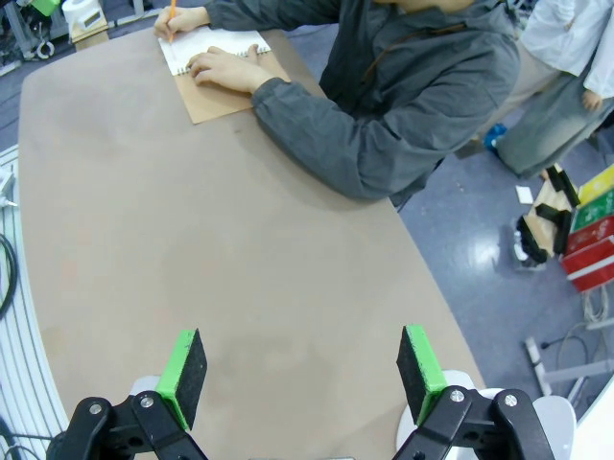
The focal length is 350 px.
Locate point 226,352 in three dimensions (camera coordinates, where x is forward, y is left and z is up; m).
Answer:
(0.438, 0.107, -0.151)

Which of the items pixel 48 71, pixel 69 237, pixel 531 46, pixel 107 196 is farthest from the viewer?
pixel 531 46

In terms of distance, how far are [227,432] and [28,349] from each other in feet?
1.429

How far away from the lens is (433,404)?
88 millimetres

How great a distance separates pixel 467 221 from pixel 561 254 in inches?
27.35

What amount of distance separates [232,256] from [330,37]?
2025 millimetres

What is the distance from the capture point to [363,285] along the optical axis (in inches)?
20.00

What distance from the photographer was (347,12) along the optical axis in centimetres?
58.9

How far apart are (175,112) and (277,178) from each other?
8.89 inches

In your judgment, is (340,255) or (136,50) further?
(136,50)

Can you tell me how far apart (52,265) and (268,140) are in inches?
15.95

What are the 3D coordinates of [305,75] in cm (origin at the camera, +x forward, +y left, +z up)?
(64.5, 0.5, 32.5)

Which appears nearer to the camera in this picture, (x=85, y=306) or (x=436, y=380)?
(x=436, y=380)

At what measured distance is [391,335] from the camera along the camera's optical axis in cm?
48.8

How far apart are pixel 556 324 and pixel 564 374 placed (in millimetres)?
414

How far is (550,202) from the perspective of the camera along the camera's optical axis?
1.864m

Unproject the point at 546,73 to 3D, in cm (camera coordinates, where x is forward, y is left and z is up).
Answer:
(126.0, -114.6, 79.3)

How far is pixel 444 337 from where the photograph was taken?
0.501 meters

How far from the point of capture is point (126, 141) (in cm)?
52.0

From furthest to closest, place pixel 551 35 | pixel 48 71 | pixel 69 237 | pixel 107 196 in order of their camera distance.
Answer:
pixel 551 35
pixel 48 71
pixel 107 196
pixel 69 237

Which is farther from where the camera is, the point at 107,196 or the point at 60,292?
the point at 107,196

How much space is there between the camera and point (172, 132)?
541 millimetres

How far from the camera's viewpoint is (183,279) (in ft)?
1.513
